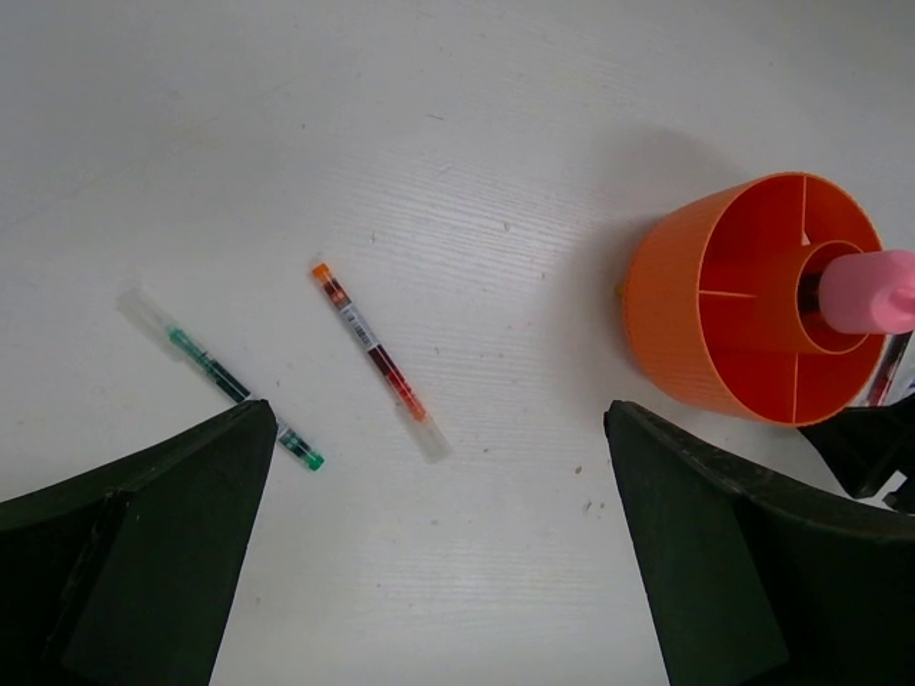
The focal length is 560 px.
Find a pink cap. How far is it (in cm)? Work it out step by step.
Position in the image: (868, 286)
Edge pixels: (867, 253), (867, 333)
Span in the image = 333 − 253 = 80 px
True span ≈ 3.9 cm
Depth = focal length × true span / span in the image = 560 × 3.9 / 80 = 27.3 cm
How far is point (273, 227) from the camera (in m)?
0.325
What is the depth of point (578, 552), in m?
0.389
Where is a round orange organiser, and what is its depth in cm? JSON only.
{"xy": [719, 332], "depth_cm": 34.6}
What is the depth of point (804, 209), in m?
0.319
